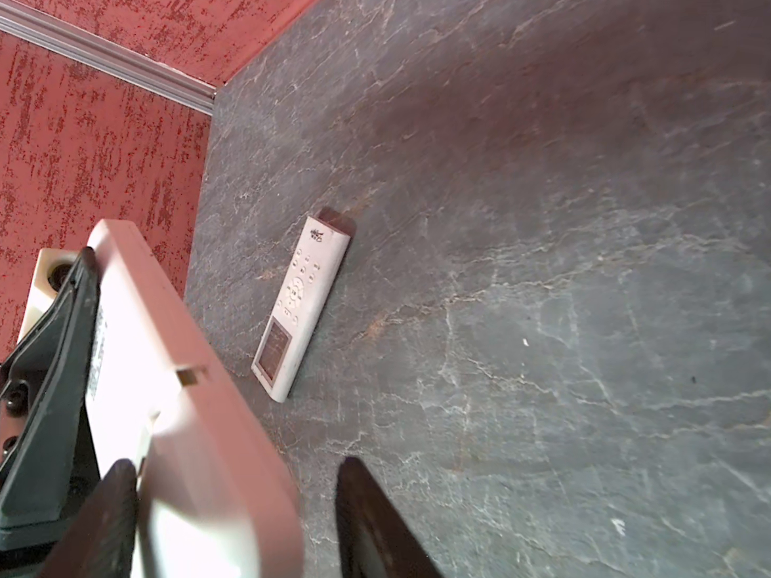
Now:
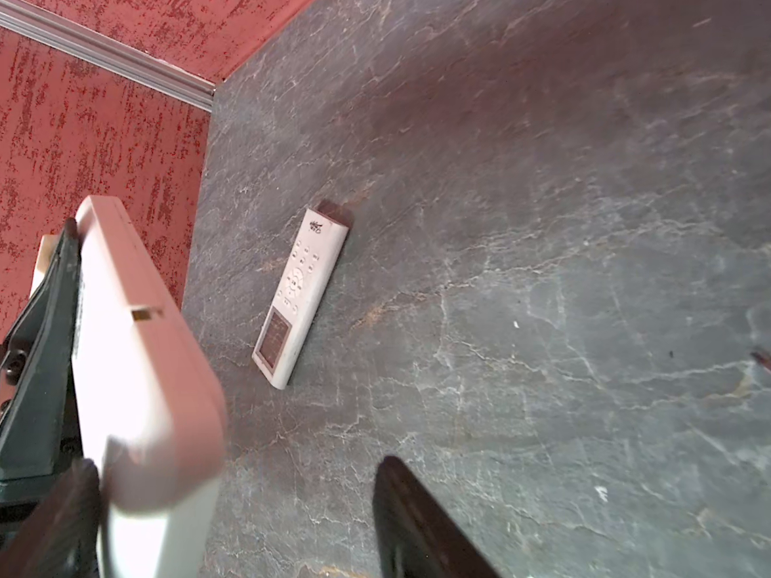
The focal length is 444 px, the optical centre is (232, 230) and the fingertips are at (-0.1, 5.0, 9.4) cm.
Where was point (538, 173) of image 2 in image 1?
[548, 183]
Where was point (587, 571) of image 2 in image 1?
out of view
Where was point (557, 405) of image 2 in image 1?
[570, 430]
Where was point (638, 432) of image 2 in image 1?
[658, 462]
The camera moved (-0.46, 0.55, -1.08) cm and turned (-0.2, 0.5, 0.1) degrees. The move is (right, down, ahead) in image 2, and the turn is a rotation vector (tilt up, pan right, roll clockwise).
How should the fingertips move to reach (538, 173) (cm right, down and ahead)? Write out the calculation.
In image 1: (548, 183)
Lens distortion: small
Without the rotation = (548, 183) rotated by (0.2, -0.5, -0.1) degrees = (542, 181)
Shift in y = 181 - 173 = 8 px, too small to triangulate
Depth by eye: about 26.1 cm
Right of the camera: about 18.1 cm
Down from the camera: about -3.1 cm
Offset = (right, down, depth) - fingertips = (18.1, -3.1, 26.1) - (-0.1, 5.0, 9.4) = (18.2, -8.1, 16.7) cm
Between the fingers? no
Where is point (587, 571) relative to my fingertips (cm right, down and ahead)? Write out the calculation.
In image 1: out of view, so can't triangulate
Depth by eye: about 20.3 cm
Right of the camera: about 16.3 cm
Down from the camera: about 14.7 cm
Offset = (right, down, depth) - fingertips = (16.3, 14.7, 20.3) - (-0.1, 5.0, 9.4) = (16.4, 9.7, 10.9) cm
Between the fingers? no
